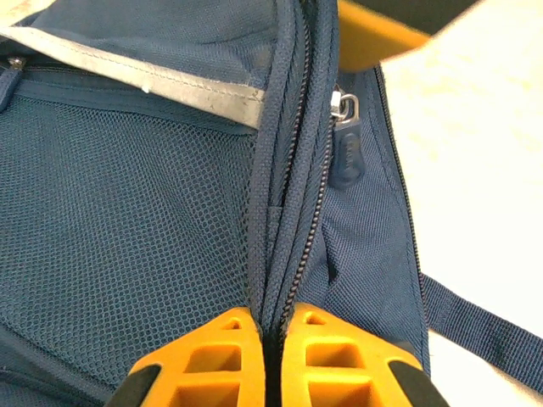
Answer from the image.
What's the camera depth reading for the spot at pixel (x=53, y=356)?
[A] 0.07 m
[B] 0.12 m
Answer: B
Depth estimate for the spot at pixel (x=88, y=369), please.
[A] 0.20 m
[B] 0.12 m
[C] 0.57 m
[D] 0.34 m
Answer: B
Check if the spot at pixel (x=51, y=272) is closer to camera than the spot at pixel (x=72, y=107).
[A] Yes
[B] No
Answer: A
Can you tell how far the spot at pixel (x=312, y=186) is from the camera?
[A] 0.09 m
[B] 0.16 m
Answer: A
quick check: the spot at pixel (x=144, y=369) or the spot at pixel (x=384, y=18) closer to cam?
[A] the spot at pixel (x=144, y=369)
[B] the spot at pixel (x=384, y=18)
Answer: A
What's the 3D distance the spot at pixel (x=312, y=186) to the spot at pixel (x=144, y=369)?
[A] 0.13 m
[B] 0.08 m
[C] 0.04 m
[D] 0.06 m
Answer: D
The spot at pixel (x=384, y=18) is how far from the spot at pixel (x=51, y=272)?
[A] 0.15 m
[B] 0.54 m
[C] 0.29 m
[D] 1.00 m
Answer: A
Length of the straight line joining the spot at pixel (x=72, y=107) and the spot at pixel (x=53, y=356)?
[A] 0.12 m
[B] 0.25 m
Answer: A
